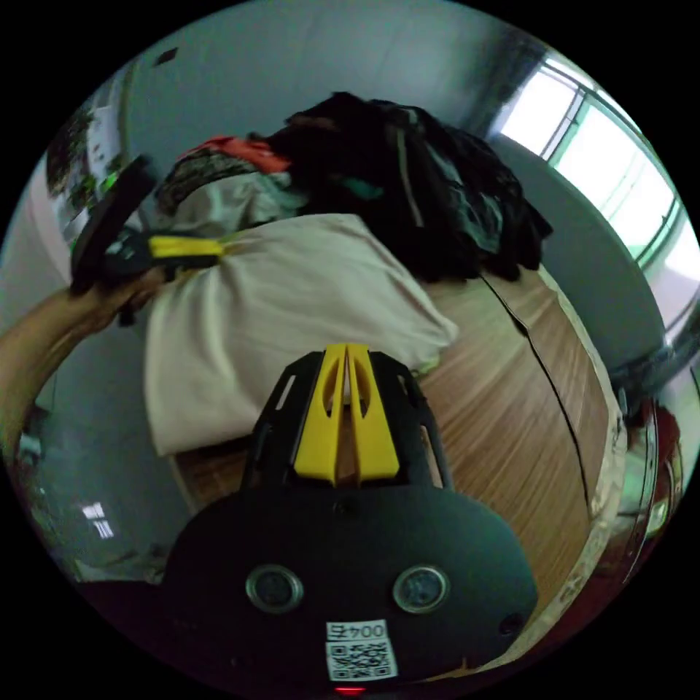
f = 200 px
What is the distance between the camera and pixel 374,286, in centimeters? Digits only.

26.2

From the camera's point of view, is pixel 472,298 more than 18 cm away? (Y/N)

Y

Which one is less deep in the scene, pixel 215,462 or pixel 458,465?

pixel 215,462

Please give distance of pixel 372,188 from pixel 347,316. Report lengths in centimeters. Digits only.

37.4

